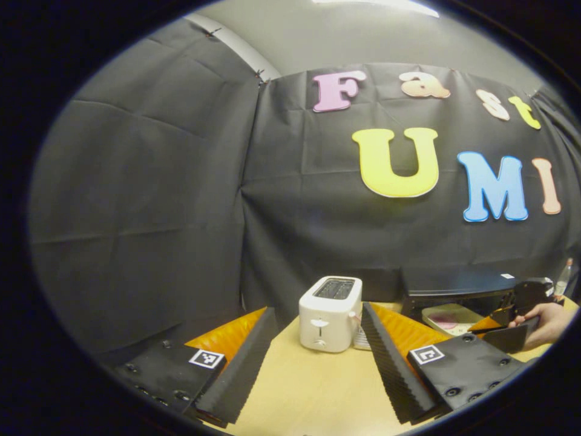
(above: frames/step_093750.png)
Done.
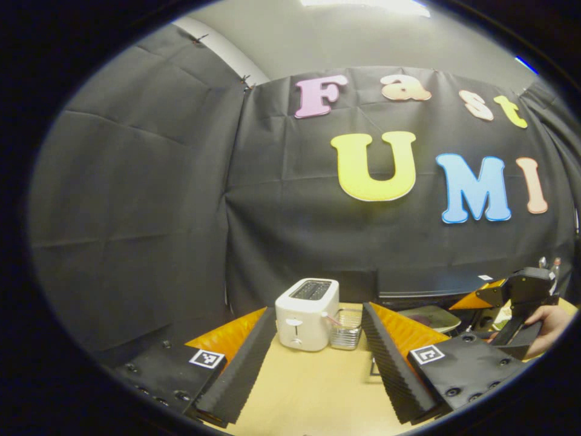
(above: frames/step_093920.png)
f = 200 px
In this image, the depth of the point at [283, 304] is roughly 42cm.
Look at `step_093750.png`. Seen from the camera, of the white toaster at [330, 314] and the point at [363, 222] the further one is the point at [363, 222].
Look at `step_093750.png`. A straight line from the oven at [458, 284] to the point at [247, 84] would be 150cm long.
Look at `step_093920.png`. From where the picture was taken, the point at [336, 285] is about 51cm away.
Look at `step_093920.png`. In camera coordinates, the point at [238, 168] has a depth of 95cm.
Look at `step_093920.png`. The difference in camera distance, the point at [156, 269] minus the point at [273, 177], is -32cm.
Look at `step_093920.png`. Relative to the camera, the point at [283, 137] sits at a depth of 91cm.
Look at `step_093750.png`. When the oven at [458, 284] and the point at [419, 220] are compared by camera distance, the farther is the point at [419, 220].
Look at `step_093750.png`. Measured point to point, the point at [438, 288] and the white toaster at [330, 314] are 25cm apart.
